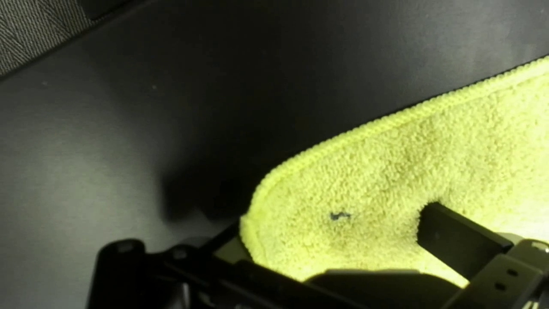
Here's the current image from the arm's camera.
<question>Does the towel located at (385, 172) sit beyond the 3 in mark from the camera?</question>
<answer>Yep.</answer>
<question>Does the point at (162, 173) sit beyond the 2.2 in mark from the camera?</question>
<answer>Yep.</answer>
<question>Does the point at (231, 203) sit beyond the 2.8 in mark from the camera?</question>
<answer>Yep.</answer>
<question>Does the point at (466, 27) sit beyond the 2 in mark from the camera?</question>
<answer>Yep.</answer>
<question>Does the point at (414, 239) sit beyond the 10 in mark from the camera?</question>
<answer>Nope.</answer>
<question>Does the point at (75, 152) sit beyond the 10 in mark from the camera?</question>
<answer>Nope.</answer>
